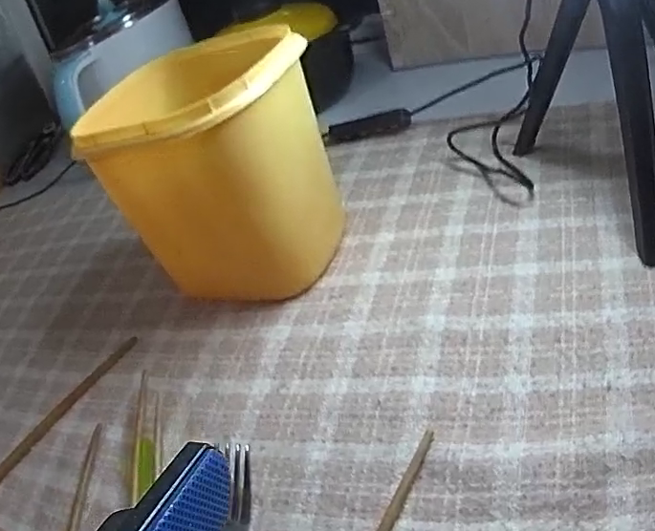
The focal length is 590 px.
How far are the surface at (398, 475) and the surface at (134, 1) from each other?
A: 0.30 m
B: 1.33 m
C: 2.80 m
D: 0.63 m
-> D
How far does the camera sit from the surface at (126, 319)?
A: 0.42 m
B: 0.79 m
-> A
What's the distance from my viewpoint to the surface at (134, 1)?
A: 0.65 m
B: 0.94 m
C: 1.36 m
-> A
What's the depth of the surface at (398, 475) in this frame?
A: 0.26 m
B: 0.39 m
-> A
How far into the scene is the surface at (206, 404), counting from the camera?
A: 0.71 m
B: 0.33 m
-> B
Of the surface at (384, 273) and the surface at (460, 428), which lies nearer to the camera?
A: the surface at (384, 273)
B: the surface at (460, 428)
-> B
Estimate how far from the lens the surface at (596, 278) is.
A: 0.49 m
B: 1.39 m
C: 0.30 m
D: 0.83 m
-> C
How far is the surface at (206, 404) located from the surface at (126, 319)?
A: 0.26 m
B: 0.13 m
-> B
